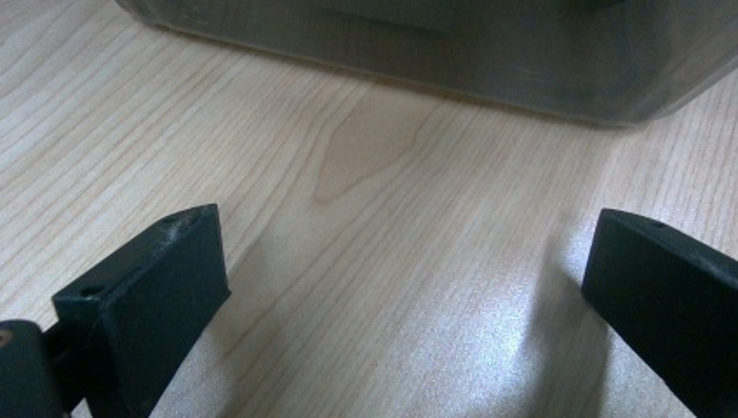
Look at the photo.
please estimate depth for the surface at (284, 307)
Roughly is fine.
Estimated at 9 cm.
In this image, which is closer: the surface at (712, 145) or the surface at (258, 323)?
That would be the surface at (258, 323).
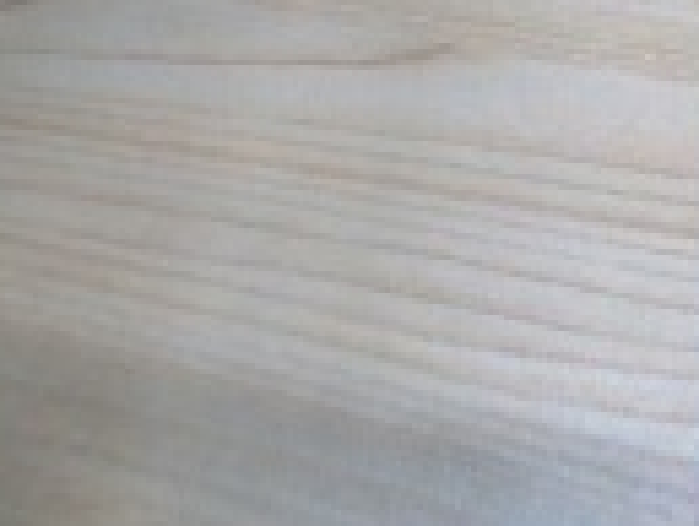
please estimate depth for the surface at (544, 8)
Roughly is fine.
Estimated at 21 cm.
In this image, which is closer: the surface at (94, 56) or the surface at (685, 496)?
That would be the surface at (685, 496).
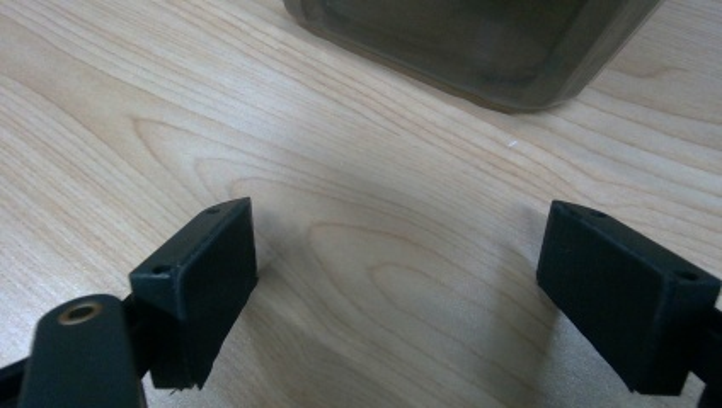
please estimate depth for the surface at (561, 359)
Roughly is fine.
Estimated at 9 cm.
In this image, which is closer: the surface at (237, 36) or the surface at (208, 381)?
That would be the surface at (208, 381).
